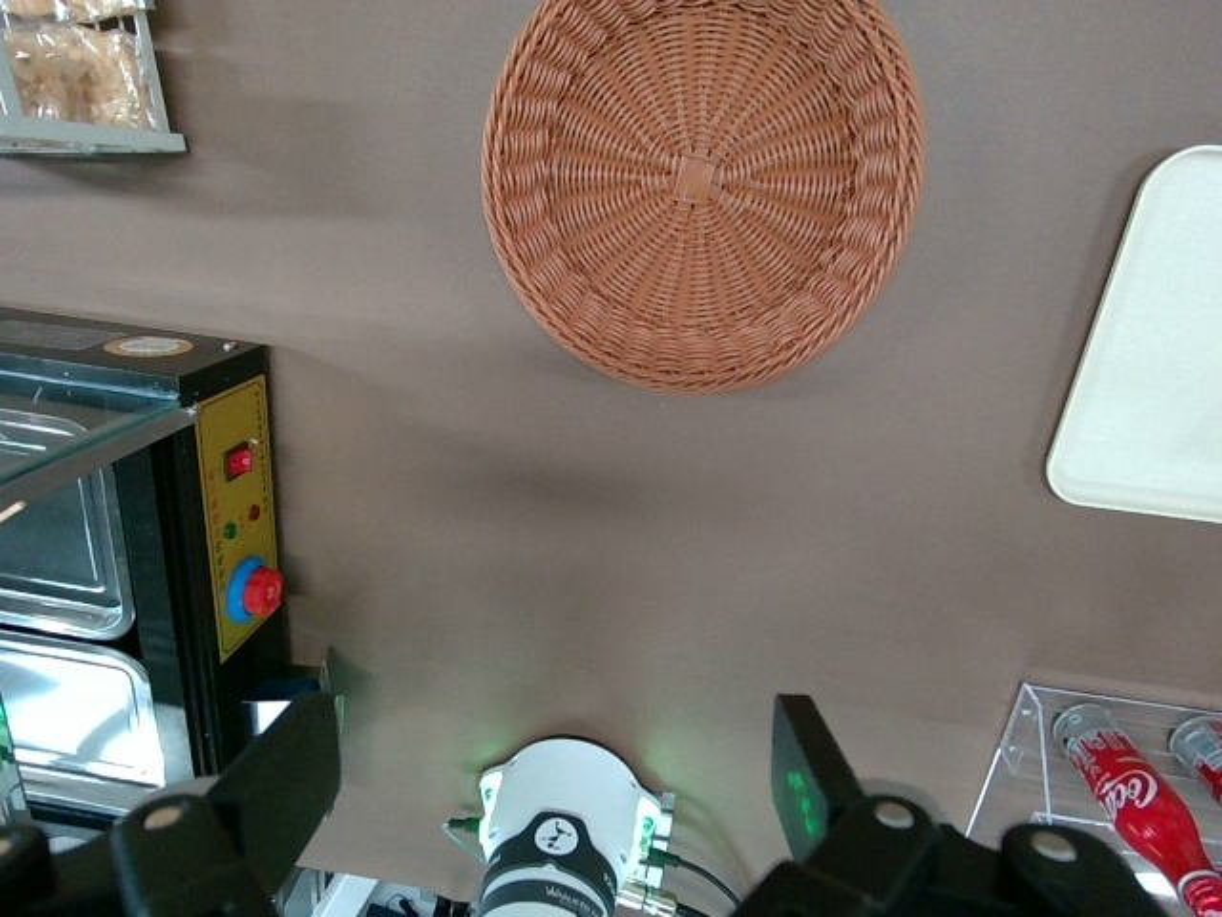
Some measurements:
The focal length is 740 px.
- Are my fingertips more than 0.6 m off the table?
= no
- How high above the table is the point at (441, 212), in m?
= 0.000
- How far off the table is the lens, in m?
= 0.586
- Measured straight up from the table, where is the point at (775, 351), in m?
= 0.044
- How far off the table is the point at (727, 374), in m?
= 0.048
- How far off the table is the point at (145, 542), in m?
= 0.129
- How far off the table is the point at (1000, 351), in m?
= 0.000
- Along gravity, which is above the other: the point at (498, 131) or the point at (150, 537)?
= point at (150, 537)
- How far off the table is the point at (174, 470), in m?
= 0.128
